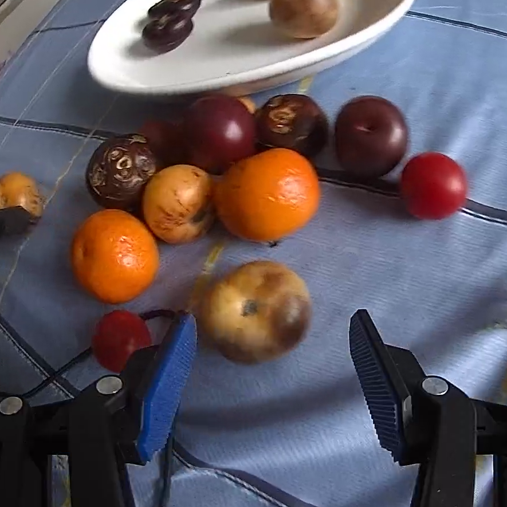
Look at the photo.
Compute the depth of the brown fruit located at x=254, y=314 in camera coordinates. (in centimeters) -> Looks like 13.2 centimeters.
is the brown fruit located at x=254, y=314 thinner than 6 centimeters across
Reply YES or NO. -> YES
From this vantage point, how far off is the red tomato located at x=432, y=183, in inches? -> Maybe 5.5 inches.
